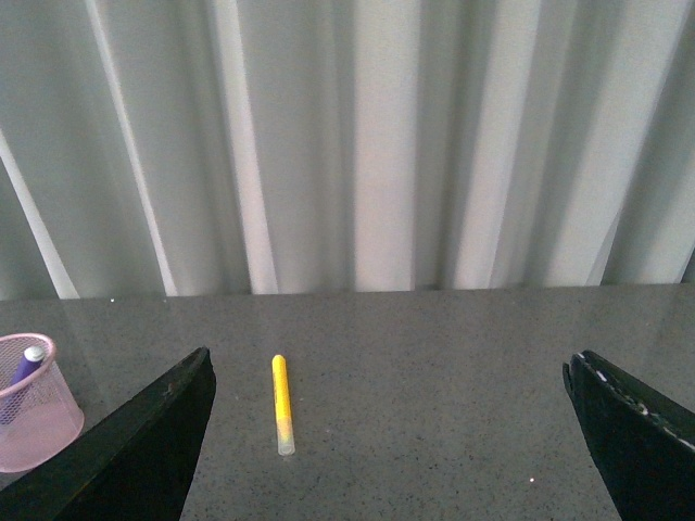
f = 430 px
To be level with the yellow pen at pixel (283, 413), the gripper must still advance 236 mm.
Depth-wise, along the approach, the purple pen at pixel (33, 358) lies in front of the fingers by 226 mm.
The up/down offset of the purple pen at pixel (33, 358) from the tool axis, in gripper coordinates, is 206 mm down.
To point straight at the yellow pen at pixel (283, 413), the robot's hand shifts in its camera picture down.
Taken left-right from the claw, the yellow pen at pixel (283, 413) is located 75 mm left.
